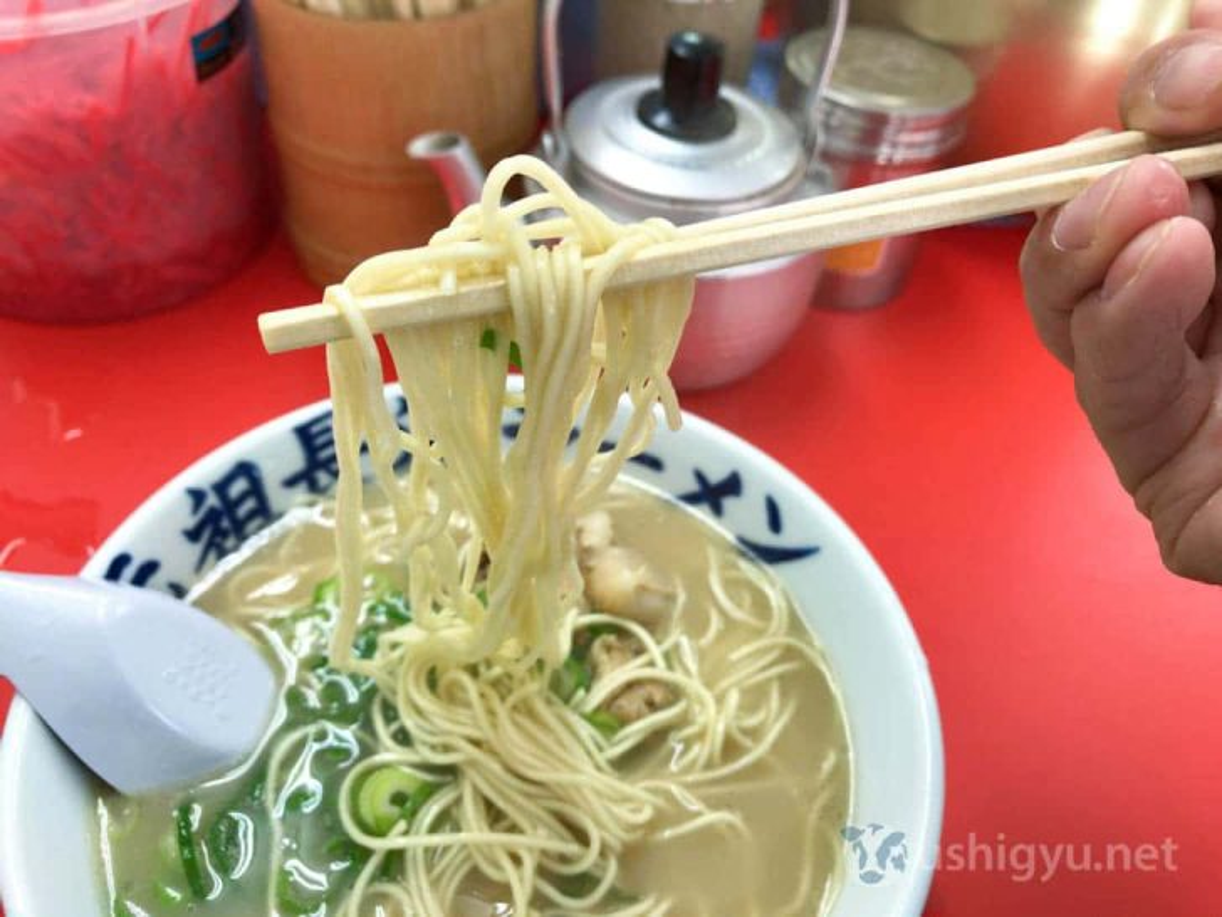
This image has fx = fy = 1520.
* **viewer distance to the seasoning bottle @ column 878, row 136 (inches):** 22.1
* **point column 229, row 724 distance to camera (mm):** 423
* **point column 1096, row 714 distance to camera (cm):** 46.7
